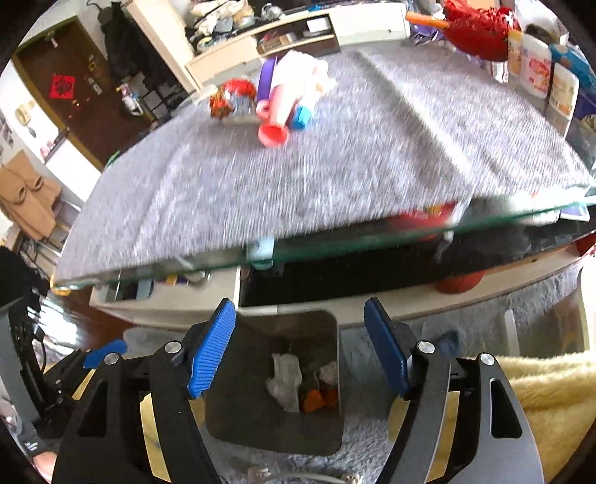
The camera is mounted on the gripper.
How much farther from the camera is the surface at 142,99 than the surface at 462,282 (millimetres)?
1184 mm.
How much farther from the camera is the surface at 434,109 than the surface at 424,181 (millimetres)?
36 mm.
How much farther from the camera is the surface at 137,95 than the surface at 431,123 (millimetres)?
1260 mm.
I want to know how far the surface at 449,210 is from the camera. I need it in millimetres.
122 mm.
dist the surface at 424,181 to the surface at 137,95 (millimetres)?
2470 mm.
